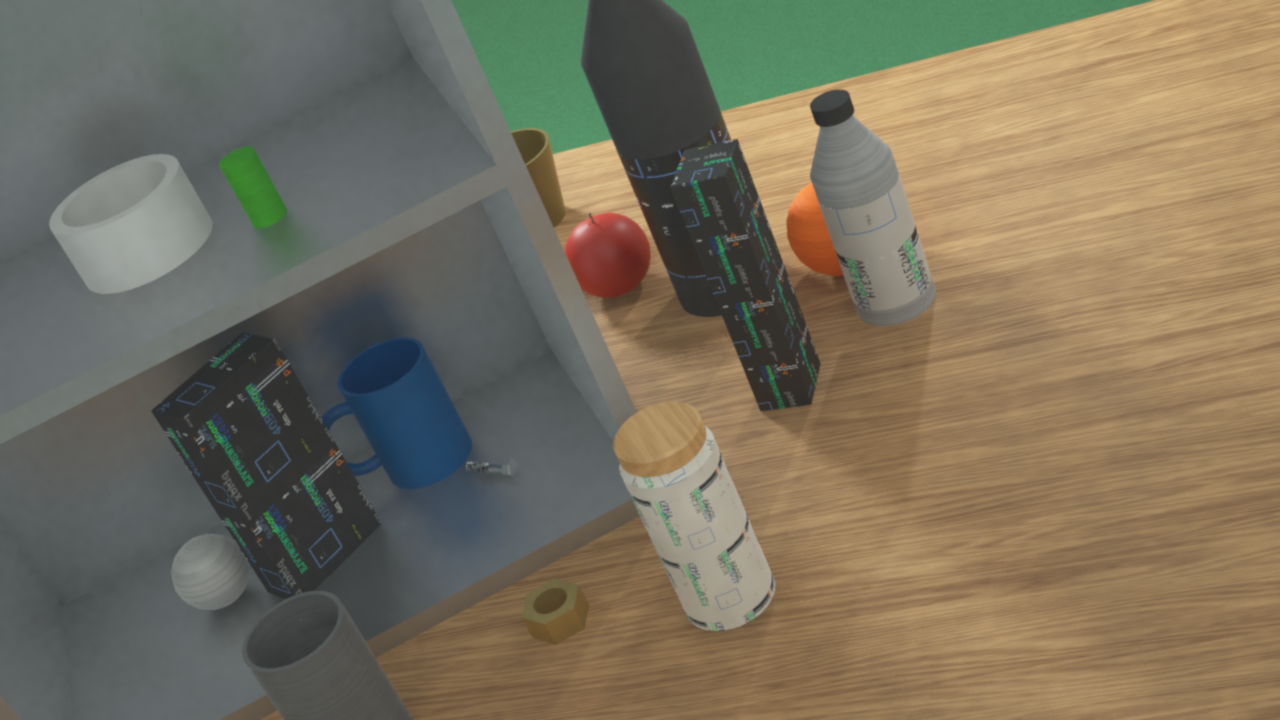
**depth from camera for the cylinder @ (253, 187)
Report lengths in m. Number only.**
1.14

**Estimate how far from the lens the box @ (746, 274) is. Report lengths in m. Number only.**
1.23

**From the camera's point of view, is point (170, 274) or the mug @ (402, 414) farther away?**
mug @ (402, 414)

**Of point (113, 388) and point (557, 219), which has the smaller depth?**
point (113, 388)

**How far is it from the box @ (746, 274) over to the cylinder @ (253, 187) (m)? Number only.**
0.34

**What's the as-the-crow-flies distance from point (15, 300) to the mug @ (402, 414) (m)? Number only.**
0.29

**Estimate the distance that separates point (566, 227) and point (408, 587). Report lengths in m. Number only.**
0.49

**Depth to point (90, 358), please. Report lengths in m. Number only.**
1.09

